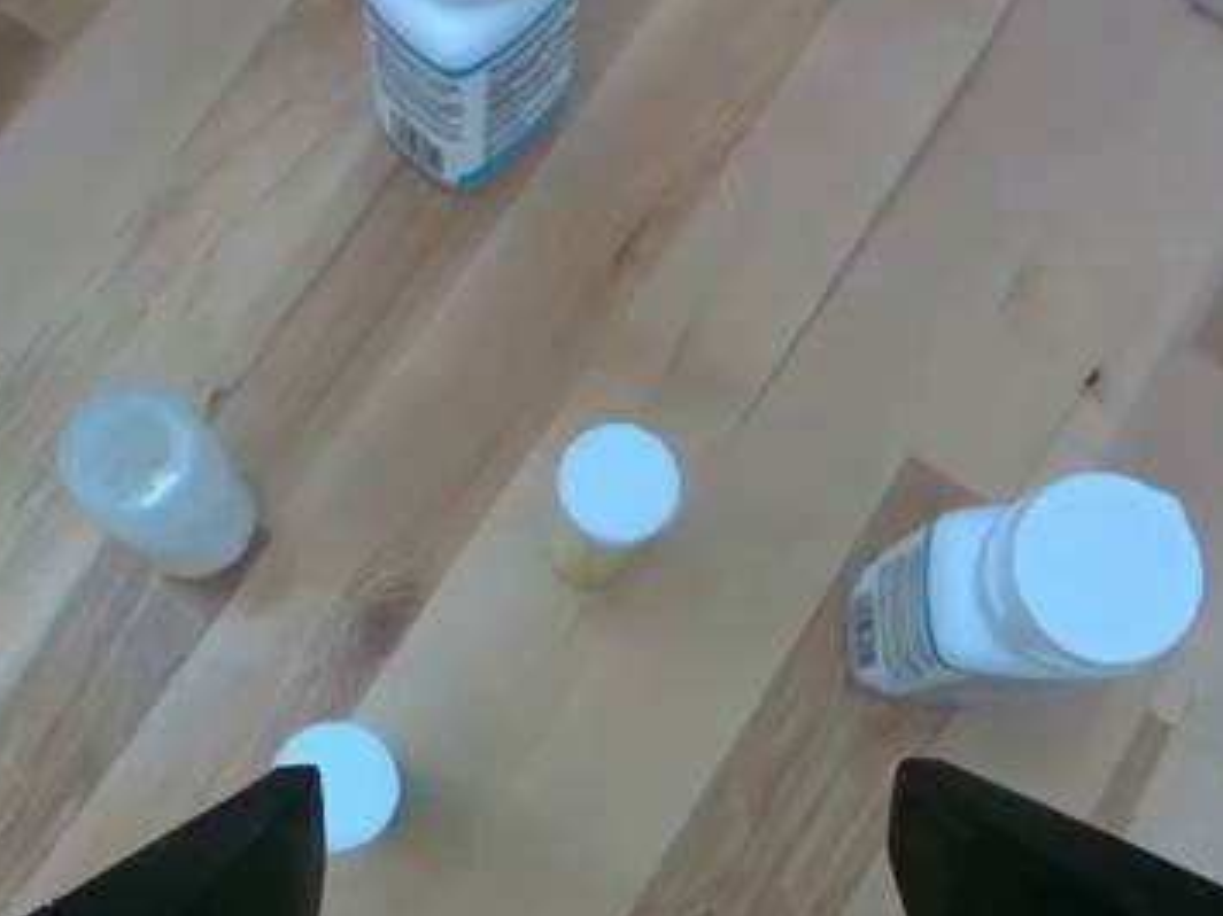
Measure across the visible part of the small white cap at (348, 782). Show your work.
Actual size: about 2.5 cm
Opposite edges: (314, 727), (379, 832)
Size in pixels = sqrt((379 - 314)^2 + (832 - 727)^2) = 123 px
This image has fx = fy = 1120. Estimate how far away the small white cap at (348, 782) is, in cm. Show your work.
Distance = focal length * actual size / size in pixels = 1120 * 2.5 / 123 = 22.8 cm
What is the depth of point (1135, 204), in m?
0.324
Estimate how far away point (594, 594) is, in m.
0.299
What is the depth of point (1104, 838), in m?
0.086
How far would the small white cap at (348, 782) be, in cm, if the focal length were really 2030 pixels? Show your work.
Distance = focal length * actual size / size in pixels = 2030 * 2.5 / 123 = 41.3 cm
